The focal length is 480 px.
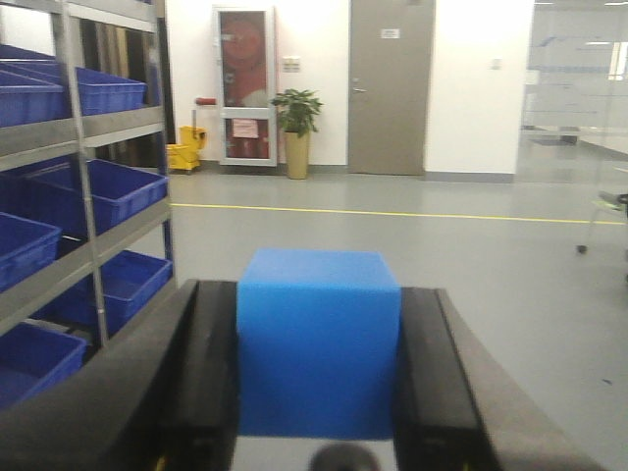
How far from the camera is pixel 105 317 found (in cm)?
189.6

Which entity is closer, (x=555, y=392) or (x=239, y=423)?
(x=239, y=423)

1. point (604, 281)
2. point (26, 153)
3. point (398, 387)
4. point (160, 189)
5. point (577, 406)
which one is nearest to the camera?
point (398, 387)

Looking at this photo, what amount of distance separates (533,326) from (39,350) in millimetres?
1986

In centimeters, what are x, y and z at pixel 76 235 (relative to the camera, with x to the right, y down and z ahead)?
(-78.9, 7.3, 171.1)

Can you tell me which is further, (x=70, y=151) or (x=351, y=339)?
(x=70, y=151)

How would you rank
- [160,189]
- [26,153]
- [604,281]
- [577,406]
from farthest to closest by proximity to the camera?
[604,281] → [160,189] → [577,406] → [26,153]

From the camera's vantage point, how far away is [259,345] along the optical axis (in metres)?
0.096

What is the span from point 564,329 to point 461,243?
110.0cm

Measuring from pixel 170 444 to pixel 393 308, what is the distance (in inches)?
1.80

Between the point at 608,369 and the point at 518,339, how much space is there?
0.339 meters

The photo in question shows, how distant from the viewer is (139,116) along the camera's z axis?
1930 millimetres

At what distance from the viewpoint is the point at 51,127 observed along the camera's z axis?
4.661ft

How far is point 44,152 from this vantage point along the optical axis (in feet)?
4.592

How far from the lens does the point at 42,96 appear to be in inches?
56.18

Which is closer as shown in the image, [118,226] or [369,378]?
[369,378]

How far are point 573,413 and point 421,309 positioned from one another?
191.1 cm

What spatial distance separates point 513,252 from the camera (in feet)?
10.088

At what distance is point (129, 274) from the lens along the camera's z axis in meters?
2.182

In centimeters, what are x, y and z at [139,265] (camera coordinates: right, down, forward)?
(-72.5, 23.0, 218.1)

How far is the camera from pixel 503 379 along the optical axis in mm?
83

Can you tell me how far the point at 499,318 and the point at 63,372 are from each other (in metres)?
1.827

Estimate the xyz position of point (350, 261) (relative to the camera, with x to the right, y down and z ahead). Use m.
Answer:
(0.011, 0.011, 0.107)
